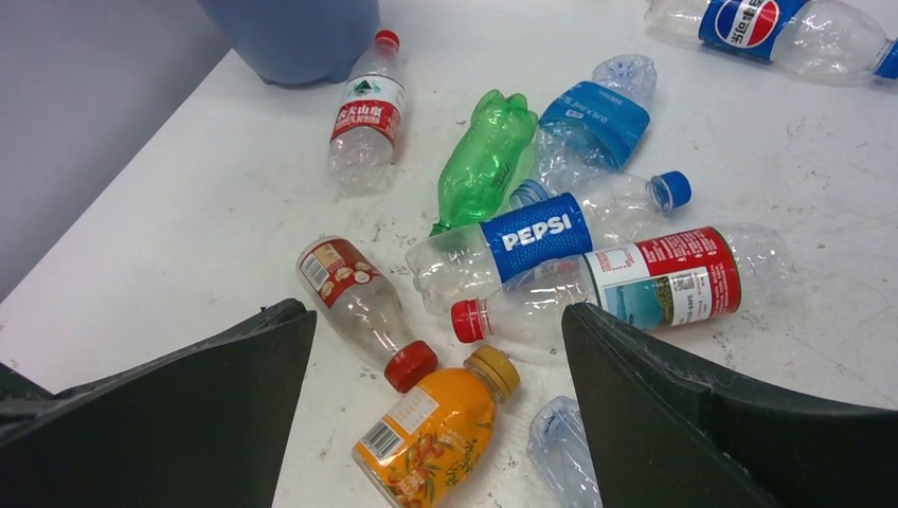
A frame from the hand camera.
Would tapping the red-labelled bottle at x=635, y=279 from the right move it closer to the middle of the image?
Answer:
yes
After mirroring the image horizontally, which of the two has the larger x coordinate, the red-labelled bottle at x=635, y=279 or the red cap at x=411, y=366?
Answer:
the red cap
